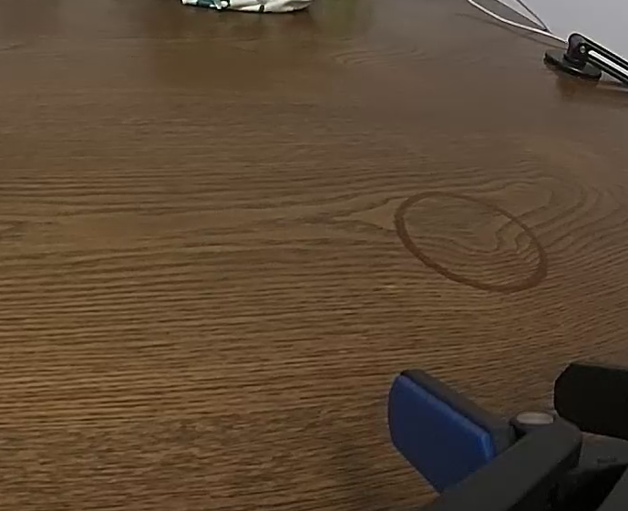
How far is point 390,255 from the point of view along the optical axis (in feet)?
0.969

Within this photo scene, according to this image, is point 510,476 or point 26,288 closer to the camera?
point 510,476

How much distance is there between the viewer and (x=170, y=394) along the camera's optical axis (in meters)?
0.209

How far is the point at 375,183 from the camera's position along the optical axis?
345 millimetres

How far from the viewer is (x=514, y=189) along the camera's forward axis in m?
0.370

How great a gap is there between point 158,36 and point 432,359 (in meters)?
0.336

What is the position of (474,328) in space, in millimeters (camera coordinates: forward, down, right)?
(267, 29, 65)

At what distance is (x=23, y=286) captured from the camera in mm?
232

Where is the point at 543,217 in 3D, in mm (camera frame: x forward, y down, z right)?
(350, -18, 125)

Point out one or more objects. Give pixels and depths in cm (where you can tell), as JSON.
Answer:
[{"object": "round brown wooden table", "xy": [171, 213], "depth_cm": 28.9}, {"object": "pale ring stain", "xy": [469, 240]}]

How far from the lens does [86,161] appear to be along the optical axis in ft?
1.017

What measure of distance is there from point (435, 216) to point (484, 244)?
2.8 cm

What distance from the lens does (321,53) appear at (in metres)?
0.489

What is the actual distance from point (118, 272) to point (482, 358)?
0.144 m

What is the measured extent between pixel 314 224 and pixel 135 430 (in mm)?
138

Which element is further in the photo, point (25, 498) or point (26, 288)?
point (26, 288)

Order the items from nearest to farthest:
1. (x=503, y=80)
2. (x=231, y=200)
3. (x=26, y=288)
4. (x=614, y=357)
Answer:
(x=26, y=288), (x=614, y=357), (x=231, y=200), (x=503, y=80)

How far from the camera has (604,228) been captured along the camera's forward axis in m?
0.356
